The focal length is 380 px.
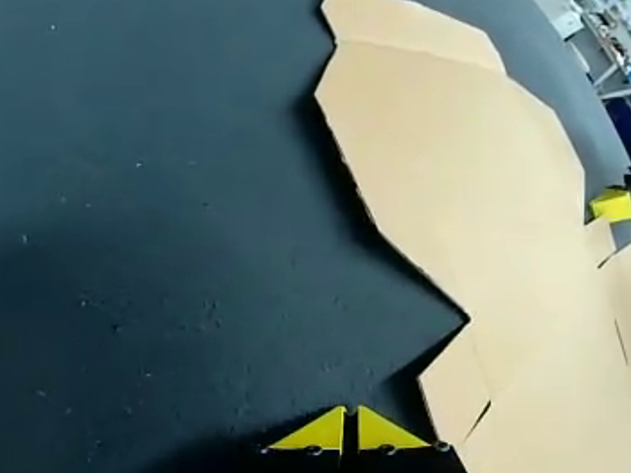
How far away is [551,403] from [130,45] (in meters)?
0.244

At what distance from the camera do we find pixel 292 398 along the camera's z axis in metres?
0.098

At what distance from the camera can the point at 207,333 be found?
3.71 inches

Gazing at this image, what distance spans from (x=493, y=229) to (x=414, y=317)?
73 mm

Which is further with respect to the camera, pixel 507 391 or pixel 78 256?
pixel 507 391

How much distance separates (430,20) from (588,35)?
4391 mm

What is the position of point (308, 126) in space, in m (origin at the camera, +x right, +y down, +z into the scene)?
(-0.003, -0.040, 0.136)

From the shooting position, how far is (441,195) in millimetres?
156

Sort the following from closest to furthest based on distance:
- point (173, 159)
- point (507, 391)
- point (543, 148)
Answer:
point (173, 159)
point (507, 391)
point (543, 148)

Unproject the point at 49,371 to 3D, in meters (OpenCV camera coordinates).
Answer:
(-0.065, 0.030, 0.071)

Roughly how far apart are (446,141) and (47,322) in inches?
6.95

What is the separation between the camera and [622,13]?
273.3cm

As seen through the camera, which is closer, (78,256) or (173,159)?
(78,256)

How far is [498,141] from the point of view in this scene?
20.6cm

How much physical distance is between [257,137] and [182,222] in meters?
0.040

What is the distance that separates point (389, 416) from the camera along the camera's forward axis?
0.110 meters

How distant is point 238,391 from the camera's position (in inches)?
3.62

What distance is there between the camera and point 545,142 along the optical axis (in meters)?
0.250

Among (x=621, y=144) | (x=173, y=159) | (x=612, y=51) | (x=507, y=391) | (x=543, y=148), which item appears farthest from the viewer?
(x=612, y=51)

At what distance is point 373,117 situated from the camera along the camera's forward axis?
0.150 meters

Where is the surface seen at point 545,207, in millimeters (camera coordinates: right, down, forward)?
(146, -22, 211)

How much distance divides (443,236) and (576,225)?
164mm

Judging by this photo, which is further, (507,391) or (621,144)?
(621,144)
